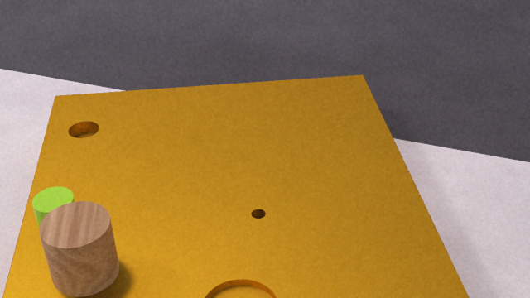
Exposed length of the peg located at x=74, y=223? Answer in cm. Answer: 2.3 cm
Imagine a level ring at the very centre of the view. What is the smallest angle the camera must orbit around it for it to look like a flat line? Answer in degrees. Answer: 36°
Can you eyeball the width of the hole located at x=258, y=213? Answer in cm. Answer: 0.6 cm
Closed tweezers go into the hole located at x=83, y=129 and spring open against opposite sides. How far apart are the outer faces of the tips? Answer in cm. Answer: 1.4 cm
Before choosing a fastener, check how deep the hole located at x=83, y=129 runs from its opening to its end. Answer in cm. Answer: 0.6 cm
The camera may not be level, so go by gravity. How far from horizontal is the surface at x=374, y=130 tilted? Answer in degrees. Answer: 0°
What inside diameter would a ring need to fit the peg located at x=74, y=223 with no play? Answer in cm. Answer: 2.4 cm
